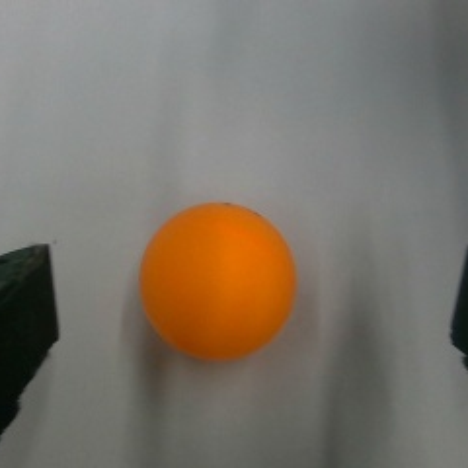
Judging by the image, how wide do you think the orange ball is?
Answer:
~4 centimeters.
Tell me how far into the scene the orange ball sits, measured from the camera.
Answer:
~10 centimeters.
